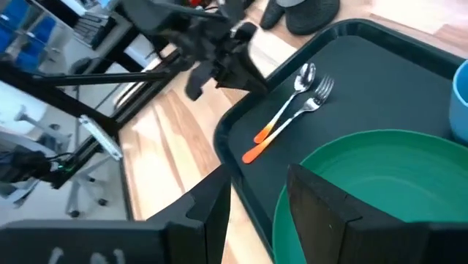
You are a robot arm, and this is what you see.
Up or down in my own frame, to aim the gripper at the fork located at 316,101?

Down.

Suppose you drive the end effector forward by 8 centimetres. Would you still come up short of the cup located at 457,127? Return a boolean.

True

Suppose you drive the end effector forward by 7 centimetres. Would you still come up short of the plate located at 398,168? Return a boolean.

True

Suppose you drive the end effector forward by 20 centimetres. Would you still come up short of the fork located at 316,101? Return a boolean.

True

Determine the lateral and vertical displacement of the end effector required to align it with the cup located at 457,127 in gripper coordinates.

Right by 23.6 centimetres, then down by 3.0 centimetres.

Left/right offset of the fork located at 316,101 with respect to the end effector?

Right by 13.2 centimetres.

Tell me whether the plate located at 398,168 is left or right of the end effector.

Right.

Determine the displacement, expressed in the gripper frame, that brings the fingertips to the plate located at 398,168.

Right by 19.9 centimetres, then down by 9.2 centimetres, then forward by 17.4 centimetres.

